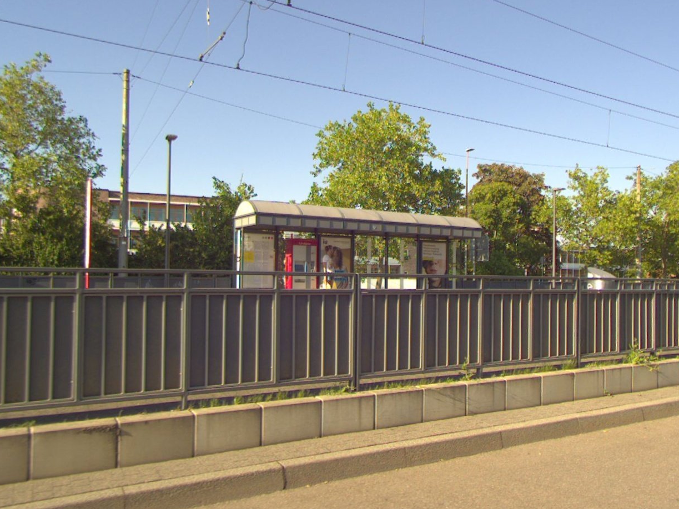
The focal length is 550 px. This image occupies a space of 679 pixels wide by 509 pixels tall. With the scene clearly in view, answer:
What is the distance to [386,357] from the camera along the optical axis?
480 centimetres

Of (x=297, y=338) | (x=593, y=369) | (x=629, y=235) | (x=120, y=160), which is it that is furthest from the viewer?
(x=629, y=235)

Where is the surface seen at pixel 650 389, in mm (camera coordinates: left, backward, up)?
(-3644, -6423, -1529)

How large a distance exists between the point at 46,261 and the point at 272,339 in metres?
25.5

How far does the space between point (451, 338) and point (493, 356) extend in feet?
1.85

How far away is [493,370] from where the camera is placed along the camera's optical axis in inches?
226

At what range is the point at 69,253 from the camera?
26538mm

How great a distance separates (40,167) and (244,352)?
83.9 ft

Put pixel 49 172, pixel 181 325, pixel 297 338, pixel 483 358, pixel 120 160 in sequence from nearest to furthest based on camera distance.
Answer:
pixel 181 325
pixel 297 338
pixel 483 358
pixel 49 172
pixel 120 160

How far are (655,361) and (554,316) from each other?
5.88ft

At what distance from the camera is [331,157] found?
34.6 metres

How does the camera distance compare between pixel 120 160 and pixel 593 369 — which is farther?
pixel 120 160

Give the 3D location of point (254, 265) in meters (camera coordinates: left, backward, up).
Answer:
(2.61, -16.63, -0.33)

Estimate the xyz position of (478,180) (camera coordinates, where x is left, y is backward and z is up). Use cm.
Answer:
(-1397, -5541, 719)

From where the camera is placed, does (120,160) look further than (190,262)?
No

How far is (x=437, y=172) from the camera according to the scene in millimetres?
37218

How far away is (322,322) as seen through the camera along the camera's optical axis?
14.7ft

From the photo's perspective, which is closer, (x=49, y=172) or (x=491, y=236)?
(x=49, y=172)

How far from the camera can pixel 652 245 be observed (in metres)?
54.4

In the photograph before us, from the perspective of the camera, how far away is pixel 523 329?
18.6 ft

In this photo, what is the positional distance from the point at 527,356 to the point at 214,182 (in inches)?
1099

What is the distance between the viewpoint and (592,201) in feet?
150

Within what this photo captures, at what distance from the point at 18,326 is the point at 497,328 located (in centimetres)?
413
